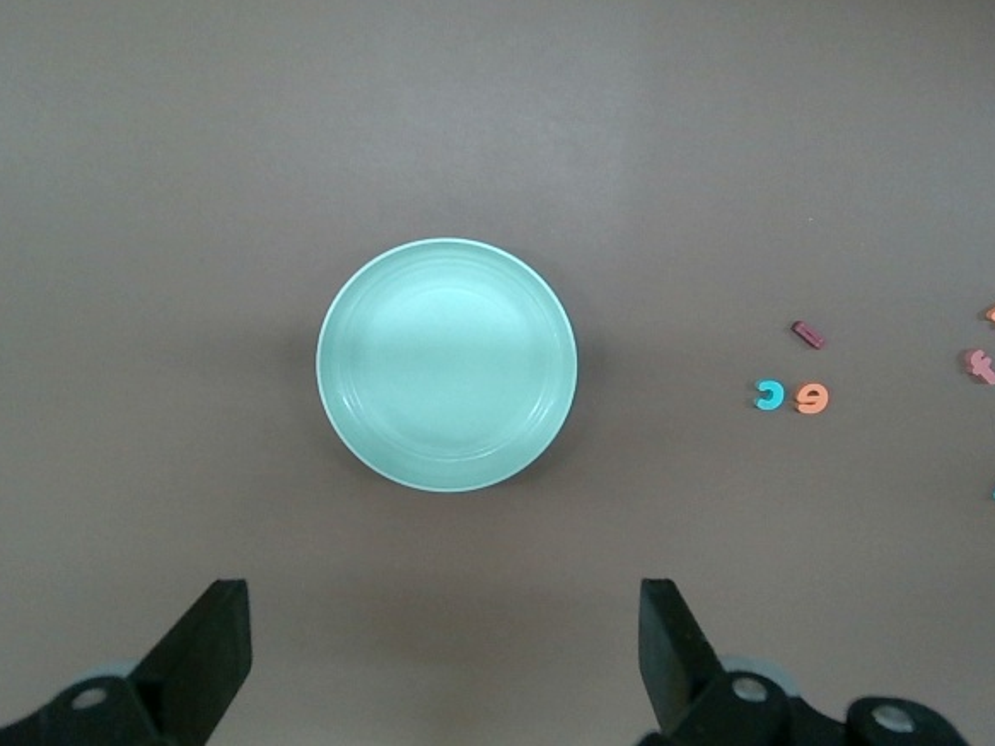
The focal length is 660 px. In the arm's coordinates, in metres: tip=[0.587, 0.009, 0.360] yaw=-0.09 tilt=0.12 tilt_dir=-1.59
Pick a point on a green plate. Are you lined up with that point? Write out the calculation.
Green plate: at (446, 354)
Going straight down, the gripper lands at: (470, 329)
Error right in the image ≈ -0.019 m
Error up in the image ≈ -0.019 m
Image right, in the arm's axes = (cos(yaw), sin(yaw)) = (cos(-0.09), sin(-0.09)) = (0.996, -0.090)
Image up, in the arm's axes = (-sin(yaw), cos(yaw)) = (0.090, 0.996)
Move = error right × image right + error up × image up = -0.019 × (0.996, -0.090) + (-0.019) × (0.090, 0.996) = (-0.021, -0.017) m
Target = tip + move = (0.587, 0.009) + (-0.021, -0.017) = (0.566, -0.008) m
Distance to move = √((-0.021)² + (-0.017)²) = 0.027 m
Lined up (within 0.02 m)? 0.027 ≥ 0.02, so no
